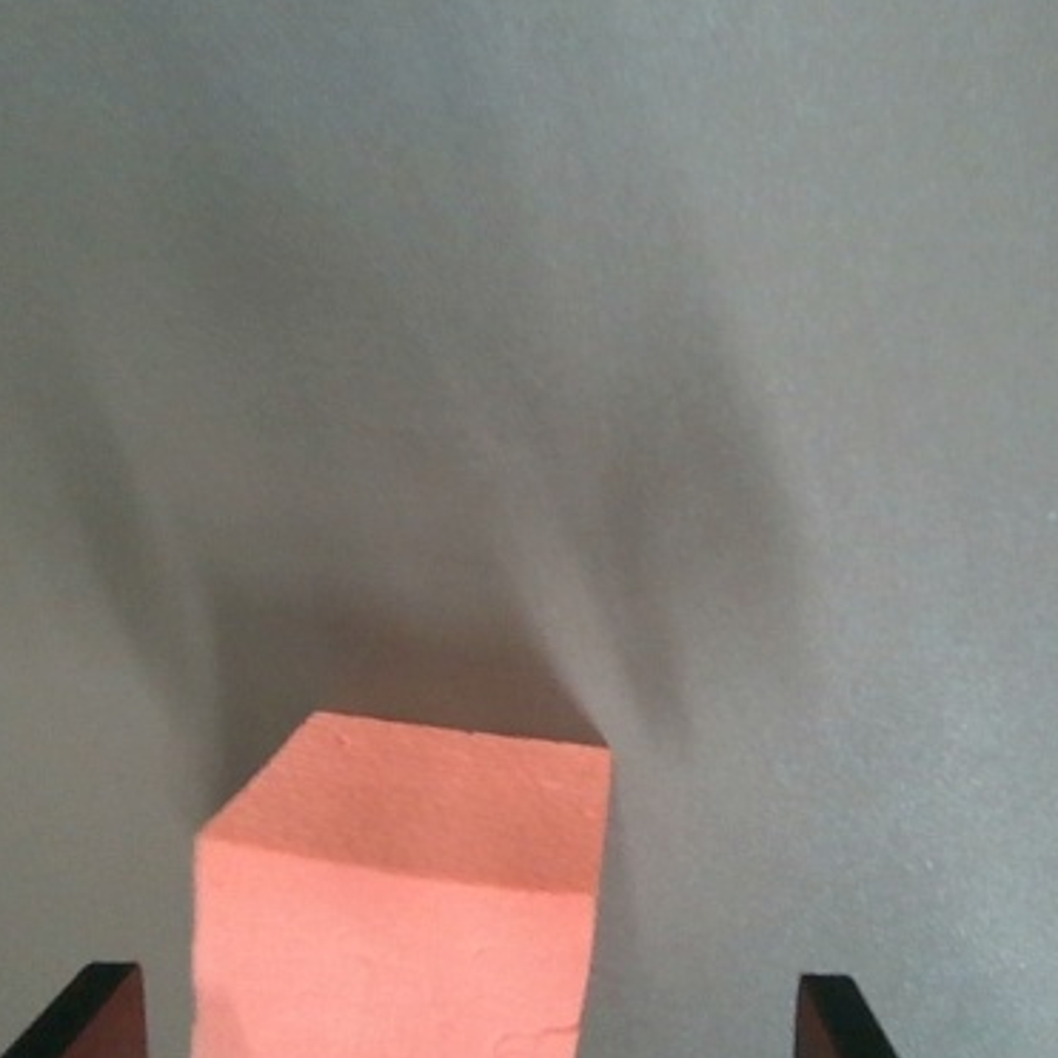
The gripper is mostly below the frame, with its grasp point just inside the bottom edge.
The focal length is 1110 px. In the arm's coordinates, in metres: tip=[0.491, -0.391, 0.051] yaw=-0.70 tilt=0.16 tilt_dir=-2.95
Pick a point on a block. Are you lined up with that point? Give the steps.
Block: at (397, 976)
Where the gripper would land: (472, 1037)
Gap right in the image ~ -0.010 m
Gap up in the image ~ 0.012 m
Image right, in the arm's axes = (cos(yaw), sin(yaw)) = (cos(-0.70), sin(-0.70)) = (0.765, -0.644)
Image up, in the arm's axes = (-sin(yaw), cos(yaw)) = (0.644, 0.765)
Move = gap right * image right + gap up * image up = -0.010 * (0.765, -0.644) + 0.012 * (0.644, 0.765) = (0.000, 0.016) m
New position = tip + move = (0.491, -0.391) + (0.000, 0.016) = (0.491, -0.375) m
Length of the move = sqrt(0.000**2 + 0.016**2) = 0.016 m
Lined up (within 0.02 m)? 0.016 < 0.02, so yes
